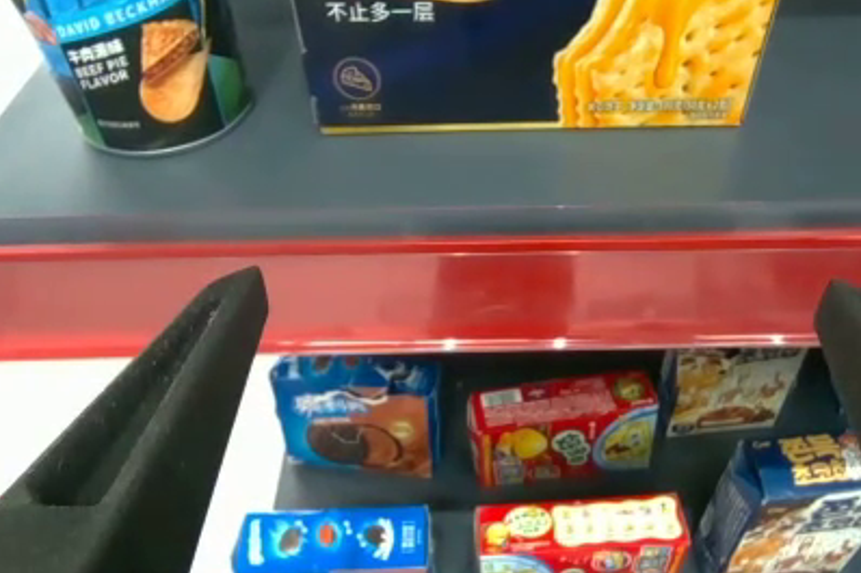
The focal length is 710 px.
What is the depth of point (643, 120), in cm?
28.8
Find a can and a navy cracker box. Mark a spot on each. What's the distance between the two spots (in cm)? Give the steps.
Can: pixel (122, 5), depth ≈ 23.7 cm
Navy cracker box: pixel (472, 35), depth ≈ 25.7 cm
Difference in the image plane ≈ 11.9 cm
Depth difference = 25.7 - 23.7 = 2.0 cm
Distance = √(difference in the image plane² + depth difference²) = √(11.9² + 2.0²) = 12.1 cm
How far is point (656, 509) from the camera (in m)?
0.532
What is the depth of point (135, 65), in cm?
25.2
